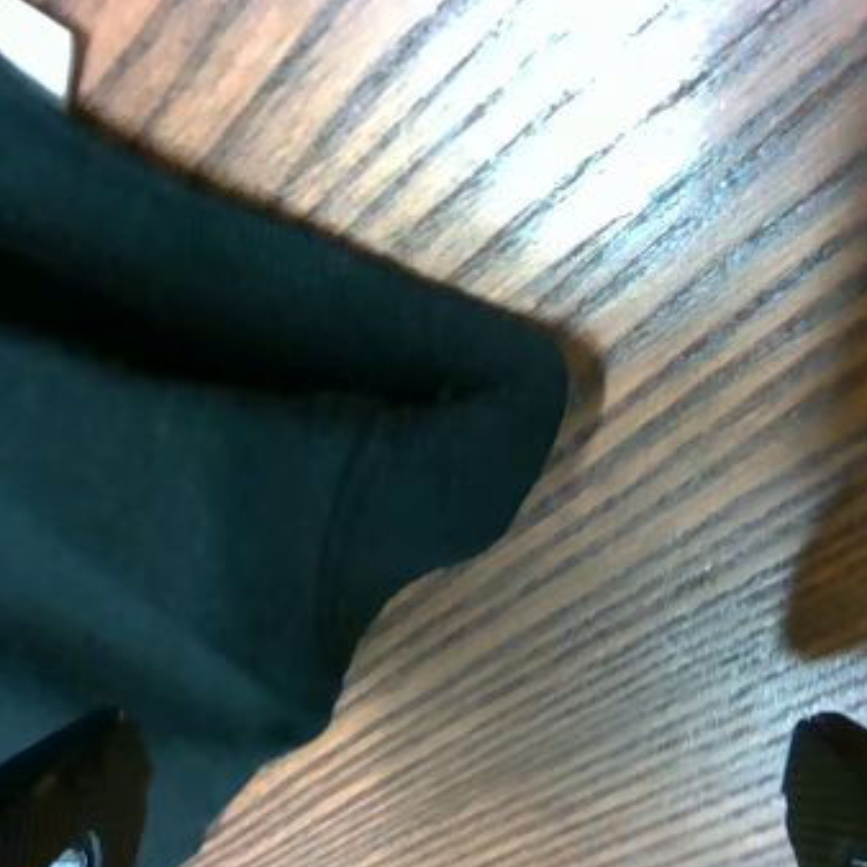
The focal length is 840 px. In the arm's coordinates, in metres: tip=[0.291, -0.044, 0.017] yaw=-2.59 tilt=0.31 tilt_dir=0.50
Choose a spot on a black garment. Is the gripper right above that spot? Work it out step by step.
Black garment: pixel (80, 432)
Where the gripper would land: (523, 621)
Gap right in the image ≈ -0.071 m
Gap up in the image ≈ 0.020 m
Image right, in the arm's axes = (cos(yaw), sin(yaw)) = (cos(-2.59), sin(-2.59)) = (-0.852, -0.524)
Image up, in the arm's axes = (-sin(yaw), cos(yaw)) = (0.524, -0.852)
Move = gap right · image right + gap up · image up = -0.071 · (-0.852, -0.524) + 0.020 · (0.524, -0.852) = (0.071, 0.020) m
Target = tip + move = (0.291, -0.044) + (0.071, 0.020) = (0.362, -0.024) m
Length of the move = √(0.071² + 0.020²) = 0.074 m
Lined up (within 0.02 m)? 0.074 ≥ 0.02, so no
